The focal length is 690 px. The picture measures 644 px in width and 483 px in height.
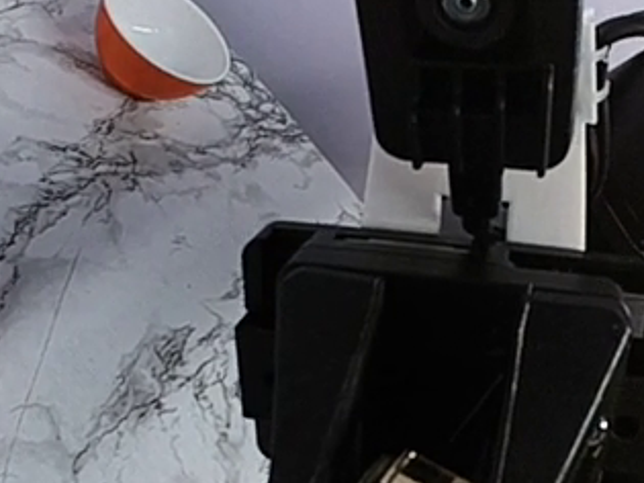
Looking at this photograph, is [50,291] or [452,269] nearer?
[452,269]

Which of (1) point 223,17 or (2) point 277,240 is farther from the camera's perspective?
(1) point 223,17

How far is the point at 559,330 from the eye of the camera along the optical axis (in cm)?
11.3

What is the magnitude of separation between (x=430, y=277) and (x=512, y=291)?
16 mm

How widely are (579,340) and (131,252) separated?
1.162 ft

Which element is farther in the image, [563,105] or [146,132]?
[146,132]

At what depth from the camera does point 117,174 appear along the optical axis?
0.455 meters

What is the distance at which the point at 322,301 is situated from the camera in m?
0.127

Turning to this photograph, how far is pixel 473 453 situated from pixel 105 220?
1.123 ft

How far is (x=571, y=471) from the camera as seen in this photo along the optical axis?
0.317 feet

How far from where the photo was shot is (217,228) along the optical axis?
0.497 metres

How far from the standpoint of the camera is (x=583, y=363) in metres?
0.108

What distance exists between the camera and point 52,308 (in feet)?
1.185

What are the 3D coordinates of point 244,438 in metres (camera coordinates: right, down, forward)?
(-0.047, 0.118, 0.403)

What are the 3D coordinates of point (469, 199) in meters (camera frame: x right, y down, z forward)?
(0.030, -0.009, 0.141)

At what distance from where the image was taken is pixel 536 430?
101 mm

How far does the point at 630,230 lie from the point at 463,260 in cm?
8.4
